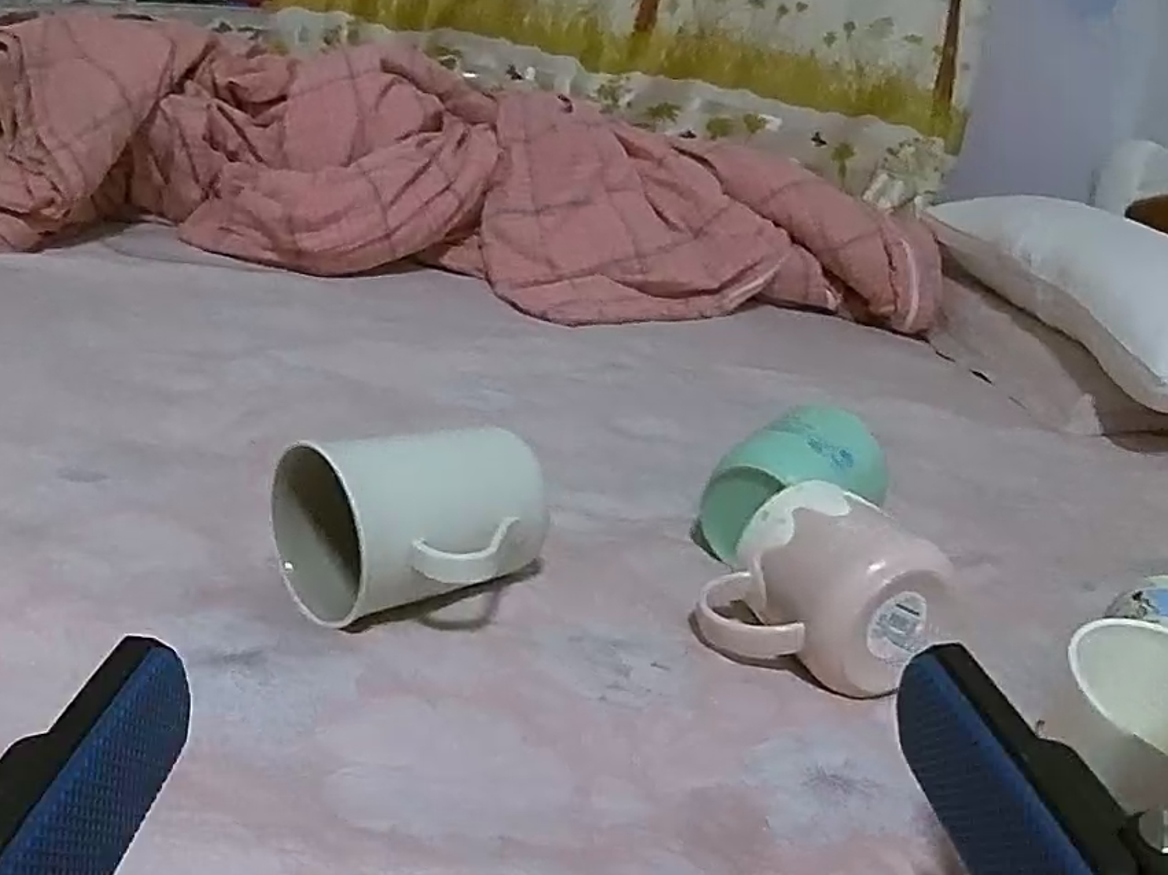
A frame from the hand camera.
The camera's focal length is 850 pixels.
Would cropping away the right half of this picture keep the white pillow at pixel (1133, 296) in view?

no

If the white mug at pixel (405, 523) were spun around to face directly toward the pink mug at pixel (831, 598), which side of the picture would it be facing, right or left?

right

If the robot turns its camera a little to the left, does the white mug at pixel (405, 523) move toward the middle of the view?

yes

